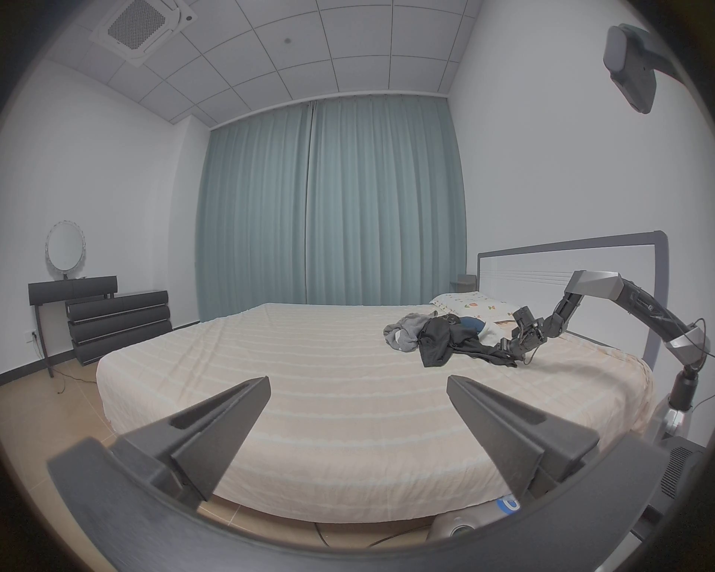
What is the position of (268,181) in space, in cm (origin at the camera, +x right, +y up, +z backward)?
(-102.8, 120.9, -197.4)

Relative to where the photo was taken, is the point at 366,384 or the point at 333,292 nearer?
the point at 366,384

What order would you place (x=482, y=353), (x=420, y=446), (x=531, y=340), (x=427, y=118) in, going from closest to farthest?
(x=420, y=446) → (x=531, y=340) → (x=482, y=353) → (x=427, y=118)

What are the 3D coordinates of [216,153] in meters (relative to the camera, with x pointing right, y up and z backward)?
(-1.961, 1.860, -2.012)

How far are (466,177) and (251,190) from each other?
7.966ft

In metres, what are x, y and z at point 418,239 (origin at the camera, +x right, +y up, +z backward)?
(0.630, 0.470, -1.891)

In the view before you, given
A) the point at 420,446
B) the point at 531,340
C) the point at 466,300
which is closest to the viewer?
the point at 420,446

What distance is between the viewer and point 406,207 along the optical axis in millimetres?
1872

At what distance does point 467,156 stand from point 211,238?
3142 millimetres

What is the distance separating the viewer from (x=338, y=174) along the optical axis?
1.899m

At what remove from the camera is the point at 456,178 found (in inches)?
70.67

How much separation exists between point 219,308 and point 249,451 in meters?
2.470

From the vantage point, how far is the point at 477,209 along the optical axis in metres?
1.545

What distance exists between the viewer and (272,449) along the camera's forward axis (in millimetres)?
267

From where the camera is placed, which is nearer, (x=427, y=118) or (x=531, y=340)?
(x=531, y=340)

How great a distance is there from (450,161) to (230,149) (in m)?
2.783

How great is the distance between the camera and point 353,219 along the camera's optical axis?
6.330ft

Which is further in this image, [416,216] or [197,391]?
[416,216]

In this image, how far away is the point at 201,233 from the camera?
211.3 cm

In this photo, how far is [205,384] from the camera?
1.366 feet

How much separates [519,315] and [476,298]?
902mm

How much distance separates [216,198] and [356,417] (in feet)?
9.395

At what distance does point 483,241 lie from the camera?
1491 mm
